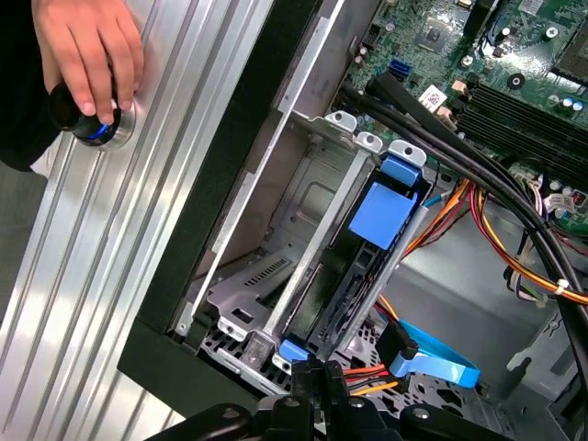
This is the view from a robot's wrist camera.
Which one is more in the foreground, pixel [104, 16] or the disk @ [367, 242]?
disk @ [367, 242]
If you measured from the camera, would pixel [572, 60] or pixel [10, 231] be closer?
pixel [572, 60]
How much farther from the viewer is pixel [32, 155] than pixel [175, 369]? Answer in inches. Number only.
8.8
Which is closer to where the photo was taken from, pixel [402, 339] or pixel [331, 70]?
pixel [402, 339]
